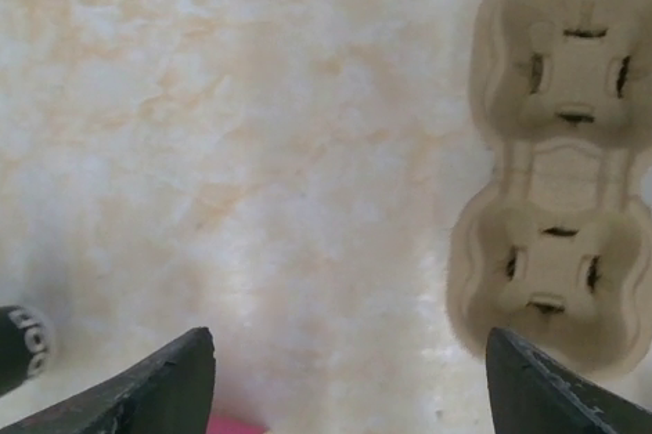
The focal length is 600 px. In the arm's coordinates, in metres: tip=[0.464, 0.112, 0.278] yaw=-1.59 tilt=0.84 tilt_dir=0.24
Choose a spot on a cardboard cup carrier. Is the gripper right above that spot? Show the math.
Cardboard cup carrier: pixel (568, 151)
Where the gripper would land: (451, 268)
Gap right in the picture ≈ 0.059 m
Gap up in the picture ≈ 0.061 m
Picture right, in the arm's axes = (cos(yaw), sin(yaw)) = (cos(-1.59), sin(-1.59)) = (-0.019, -1.000)
Picture up, in the arm's axes = (-sin(yaw), cos(yaw)) = (1.000, -0.019)
Move = gap right * picture right + gap up * picture up = 0.059 * (-0.019, -1.000) + 0.061 * (1.000, -0.019) = (0.060, -0.060) m
New position = tip + move = (0.464, 0.112) + (0.060, -0.060) = (0.524, 0.052) m
Distance to move = sqrt(0.060^2 + (-0.060)^2) = 0.085 m
Lined up (within 0.02 m)? 0.085 >= 0.02, so no
